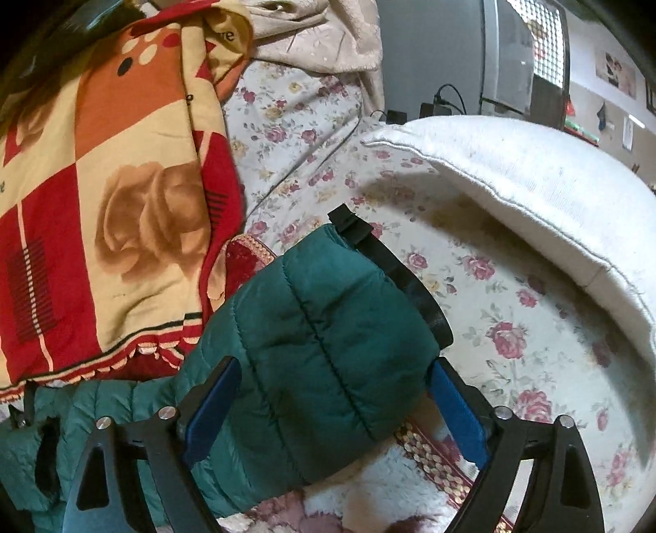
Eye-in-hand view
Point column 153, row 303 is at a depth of 0.250 metres.
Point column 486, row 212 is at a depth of 0.215 metres.
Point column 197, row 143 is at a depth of 0.232 metres.
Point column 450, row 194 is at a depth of 0.244 metres.
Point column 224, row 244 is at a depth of 0.247 metres.
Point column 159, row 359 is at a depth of 0.248 metres.
